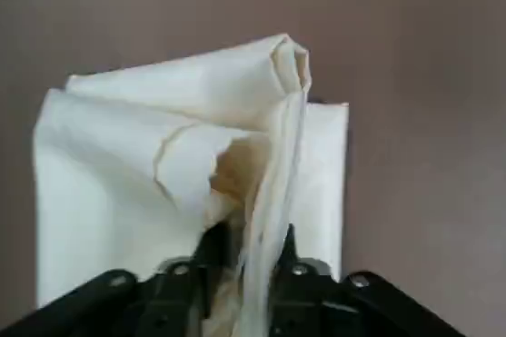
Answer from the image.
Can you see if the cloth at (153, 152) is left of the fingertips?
Yes
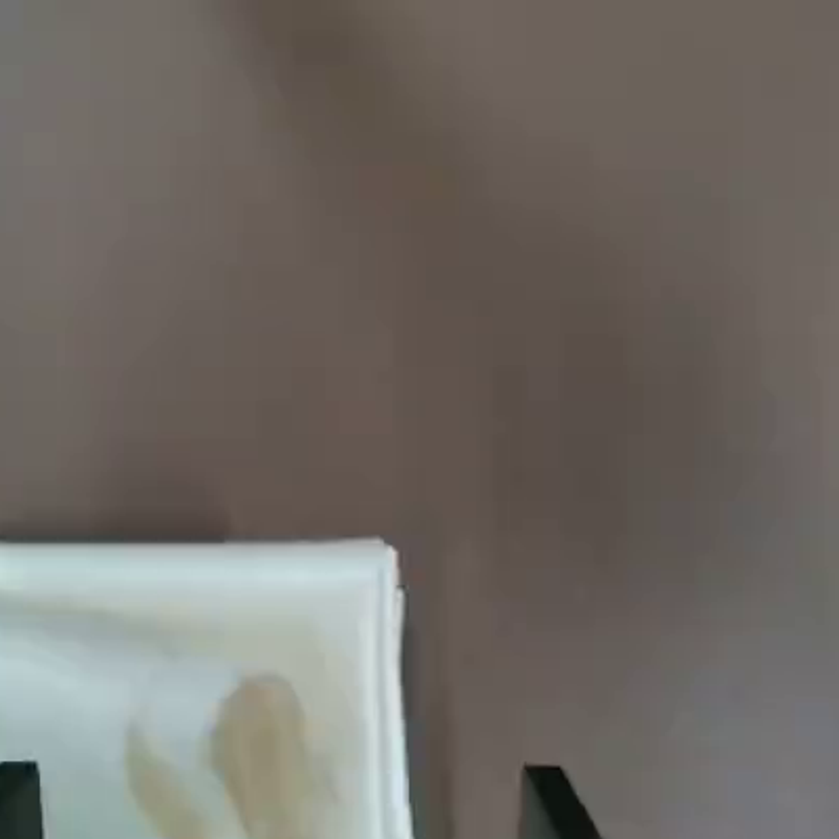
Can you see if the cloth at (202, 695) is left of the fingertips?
Yes
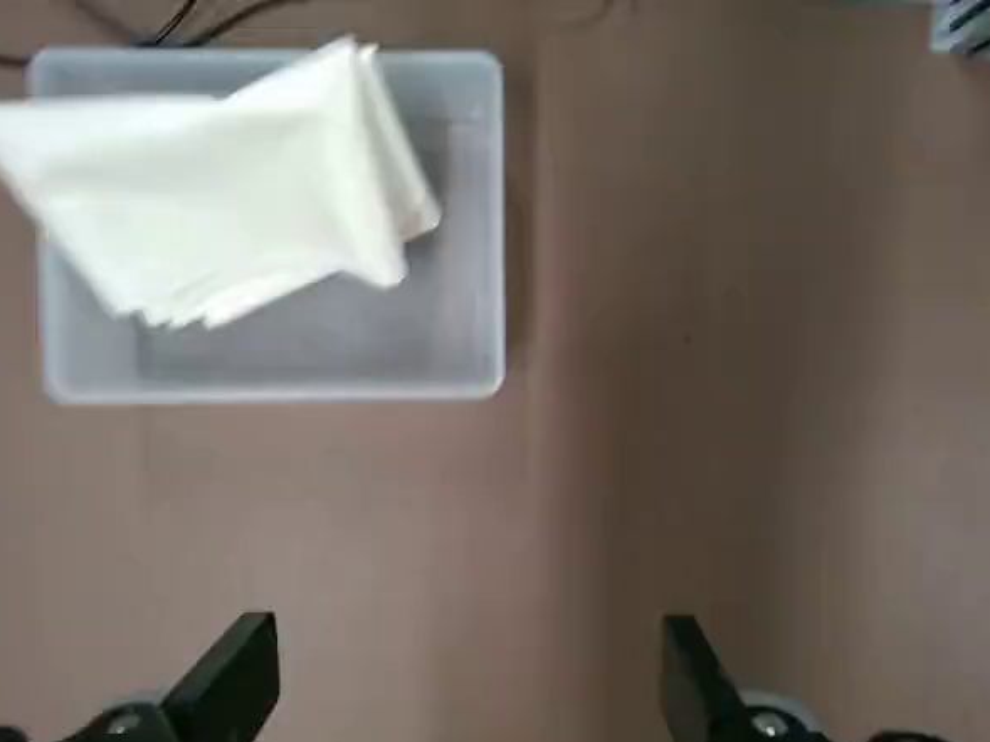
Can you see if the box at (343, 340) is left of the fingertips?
Yes
